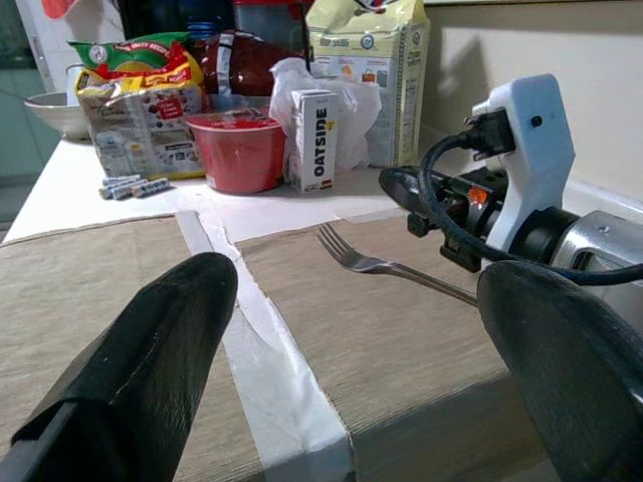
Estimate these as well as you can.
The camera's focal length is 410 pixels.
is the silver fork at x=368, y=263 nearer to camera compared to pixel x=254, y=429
no
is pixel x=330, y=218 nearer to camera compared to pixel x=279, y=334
no
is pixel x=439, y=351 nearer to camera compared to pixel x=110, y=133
yes
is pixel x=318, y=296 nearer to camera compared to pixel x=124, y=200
yes
